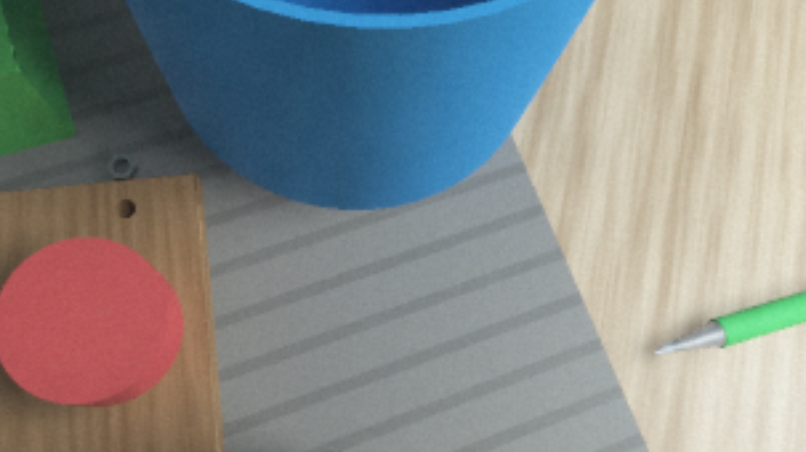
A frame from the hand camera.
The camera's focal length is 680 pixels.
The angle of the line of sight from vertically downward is 18 degrees.
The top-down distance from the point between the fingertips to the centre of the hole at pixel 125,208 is 4.8 in.
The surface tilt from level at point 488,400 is 0 degrees.
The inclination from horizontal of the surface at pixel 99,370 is 0 degrees.
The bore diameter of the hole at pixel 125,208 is 0.3 in.
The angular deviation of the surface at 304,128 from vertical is 0 degrees.
